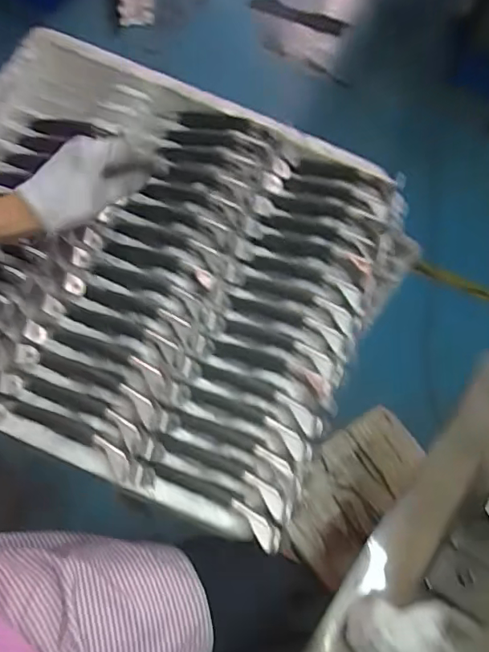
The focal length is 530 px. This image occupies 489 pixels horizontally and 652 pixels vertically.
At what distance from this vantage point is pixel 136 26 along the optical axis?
1889 millimetres

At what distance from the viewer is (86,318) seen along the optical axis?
0.634 meters

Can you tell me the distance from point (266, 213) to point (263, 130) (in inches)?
4.19

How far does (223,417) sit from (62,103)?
50.3cm

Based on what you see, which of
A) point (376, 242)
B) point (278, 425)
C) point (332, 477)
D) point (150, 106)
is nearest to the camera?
point (278, 425)

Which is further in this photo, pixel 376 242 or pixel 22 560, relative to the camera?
pixel 376 242

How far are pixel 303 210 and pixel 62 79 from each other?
0.385 m

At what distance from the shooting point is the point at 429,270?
165.0 cm

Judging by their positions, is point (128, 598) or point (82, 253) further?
point (82, 253)

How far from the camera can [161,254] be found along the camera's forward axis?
68.1 cm

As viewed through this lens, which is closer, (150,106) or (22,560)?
(22,560)

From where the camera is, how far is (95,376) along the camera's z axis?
0.593 metres

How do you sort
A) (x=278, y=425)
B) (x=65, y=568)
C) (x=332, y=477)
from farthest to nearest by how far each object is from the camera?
(x=332, y=477)
(x=278, y=425)
(x=65, y=568)

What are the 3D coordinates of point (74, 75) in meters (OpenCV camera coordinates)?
(-0.242, -0.348, 0.774)

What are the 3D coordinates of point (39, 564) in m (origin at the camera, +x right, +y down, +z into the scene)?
(-0.211, 0.246, 0.500)

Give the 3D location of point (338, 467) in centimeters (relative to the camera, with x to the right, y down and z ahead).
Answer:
(15.6, 24.0, 89.3)

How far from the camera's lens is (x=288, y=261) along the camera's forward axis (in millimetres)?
737

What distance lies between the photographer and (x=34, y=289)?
0.608m

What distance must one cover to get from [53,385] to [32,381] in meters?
0.026

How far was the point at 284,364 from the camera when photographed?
2.100 ft

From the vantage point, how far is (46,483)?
46.55 inches

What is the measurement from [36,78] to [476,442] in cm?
72.4

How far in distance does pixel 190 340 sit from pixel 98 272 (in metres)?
0.165
